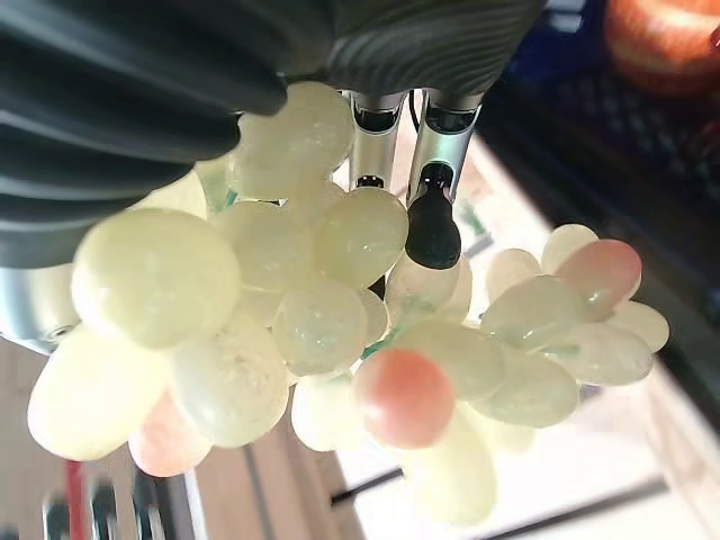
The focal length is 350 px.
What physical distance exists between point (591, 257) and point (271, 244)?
0.321 feet

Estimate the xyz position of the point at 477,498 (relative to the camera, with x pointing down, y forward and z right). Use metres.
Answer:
(0.054, 0.092, 0.035)

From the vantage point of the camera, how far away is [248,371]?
0.074 meters

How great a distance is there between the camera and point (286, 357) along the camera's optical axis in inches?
3.22

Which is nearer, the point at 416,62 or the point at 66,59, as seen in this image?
the point at 66,59

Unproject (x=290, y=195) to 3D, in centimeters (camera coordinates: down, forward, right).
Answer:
(-2.4, 9.4, -1.4)

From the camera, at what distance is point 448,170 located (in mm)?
112

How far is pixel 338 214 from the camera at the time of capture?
0.298 ft

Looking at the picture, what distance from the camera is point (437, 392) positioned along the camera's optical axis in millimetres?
89

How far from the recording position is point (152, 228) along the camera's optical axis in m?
0.062

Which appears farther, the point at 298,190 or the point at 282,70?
the point at 298,190

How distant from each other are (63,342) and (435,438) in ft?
0.277

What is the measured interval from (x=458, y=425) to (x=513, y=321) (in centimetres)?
3.6

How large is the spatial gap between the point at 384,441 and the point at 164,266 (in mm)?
65

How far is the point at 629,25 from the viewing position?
0.965 ft

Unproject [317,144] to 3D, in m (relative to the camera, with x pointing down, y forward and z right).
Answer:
(-0.034, 0.085, -0.006)

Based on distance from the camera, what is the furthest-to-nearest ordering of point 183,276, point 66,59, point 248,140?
point 248,140
point 183,276
point 66,59

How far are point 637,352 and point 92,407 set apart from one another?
13.2cm

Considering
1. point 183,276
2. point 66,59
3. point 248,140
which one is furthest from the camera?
point 248,140

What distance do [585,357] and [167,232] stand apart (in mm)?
111

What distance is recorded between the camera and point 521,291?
109 millimetres

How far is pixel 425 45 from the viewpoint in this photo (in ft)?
0.220

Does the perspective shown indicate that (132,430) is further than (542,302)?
No
